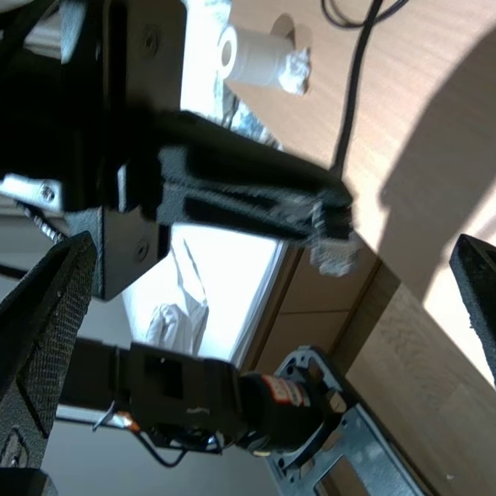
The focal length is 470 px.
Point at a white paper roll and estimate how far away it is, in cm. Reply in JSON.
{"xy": [252, 52], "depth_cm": 60.1}
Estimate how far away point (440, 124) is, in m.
0.427
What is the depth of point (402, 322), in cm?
140.4
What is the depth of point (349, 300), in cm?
152.2
